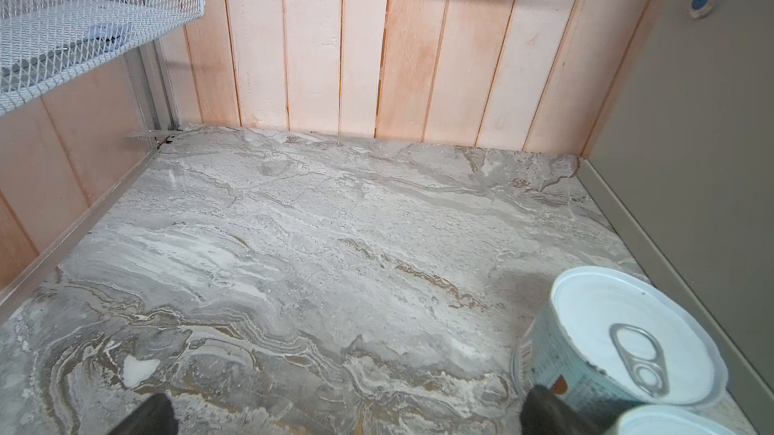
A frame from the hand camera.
Only counting the approach direction, the can at (616, 348) is forward of the fingertip plane by 60 millimetres.
In this image, the can at (616, 348) sits on the gripper's right.
